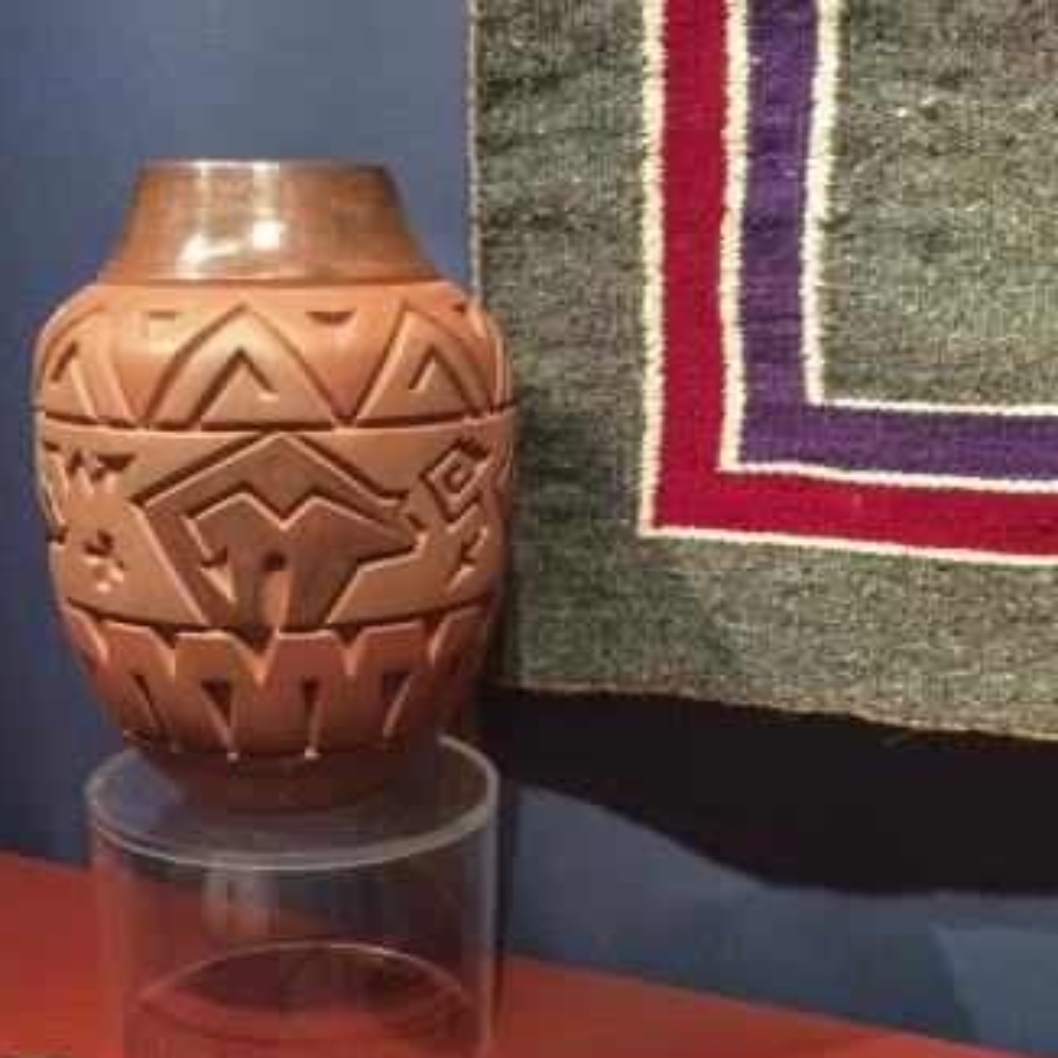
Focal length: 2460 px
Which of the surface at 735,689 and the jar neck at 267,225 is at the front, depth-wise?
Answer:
jar neck at 267,225
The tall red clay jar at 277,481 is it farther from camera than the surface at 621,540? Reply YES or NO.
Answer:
NO
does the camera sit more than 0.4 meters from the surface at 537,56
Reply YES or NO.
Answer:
YES
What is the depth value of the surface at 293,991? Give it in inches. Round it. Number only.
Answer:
44
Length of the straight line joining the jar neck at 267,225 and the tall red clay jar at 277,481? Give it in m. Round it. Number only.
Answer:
0.09
